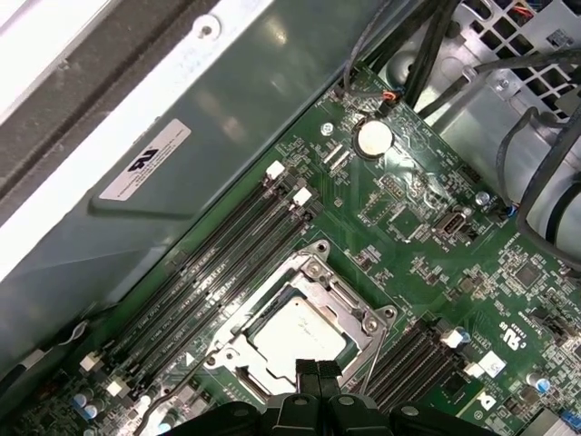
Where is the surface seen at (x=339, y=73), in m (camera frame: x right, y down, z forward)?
(0.028, -0.086, 0.206)

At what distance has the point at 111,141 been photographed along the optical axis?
0.064m

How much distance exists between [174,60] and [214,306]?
0.552ft

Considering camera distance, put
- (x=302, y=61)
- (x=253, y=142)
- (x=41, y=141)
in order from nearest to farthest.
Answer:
(x=41, y=141), (x=302, y=61), (x=253, y=142)

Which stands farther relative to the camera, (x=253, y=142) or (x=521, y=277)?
(x=521, y=277)

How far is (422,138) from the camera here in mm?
212

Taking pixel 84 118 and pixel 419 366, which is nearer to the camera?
pixel 84 118

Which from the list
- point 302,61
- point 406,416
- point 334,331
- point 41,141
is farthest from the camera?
point 334,331

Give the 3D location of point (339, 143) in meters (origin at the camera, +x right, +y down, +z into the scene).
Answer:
(0.029, -0.047, 0.212)

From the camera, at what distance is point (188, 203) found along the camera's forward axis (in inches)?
6.80

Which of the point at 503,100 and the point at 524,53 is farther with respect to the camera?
the point at 503,100

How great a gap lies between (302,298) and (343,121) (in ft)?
0.349

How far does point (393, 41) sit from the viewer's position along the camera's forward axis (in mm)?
226

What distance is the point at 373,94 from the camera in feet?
0.666

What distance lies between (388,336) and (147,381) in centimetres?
14.5

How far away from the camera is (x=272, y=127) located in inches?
7.60

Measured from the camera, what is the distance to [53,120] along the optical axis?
6.2cm

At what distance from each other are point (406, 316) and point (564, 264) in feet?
0.329

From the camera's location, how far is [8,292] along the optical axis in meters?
0.100

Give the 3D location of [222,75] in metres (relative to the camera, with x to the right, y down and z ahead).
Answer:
(-0.019, -0.041, 0.099)

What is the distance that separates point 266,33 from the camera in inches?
3.92

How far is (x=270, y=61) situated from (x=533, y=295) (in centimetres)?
20.4

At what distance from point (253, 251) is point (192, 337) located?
63mm
